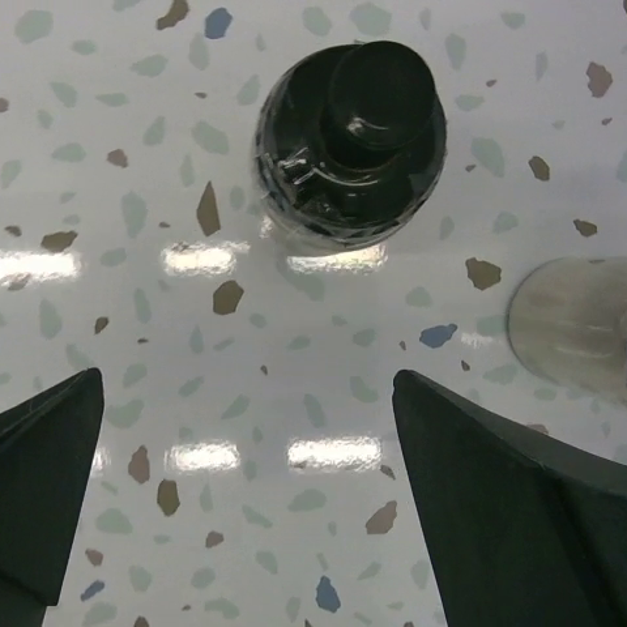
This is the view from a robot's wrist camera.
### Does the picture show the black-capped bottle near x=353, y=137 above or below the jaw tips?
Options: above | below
above

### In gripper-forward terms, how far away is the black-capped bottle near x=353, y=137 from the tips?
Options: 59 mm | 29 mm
29 mm

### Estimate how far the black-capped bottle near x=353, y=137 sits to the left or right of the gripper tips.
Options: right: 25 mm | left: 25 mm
right: 25 mm

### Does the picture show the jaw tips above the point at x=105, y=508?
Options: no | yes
yes

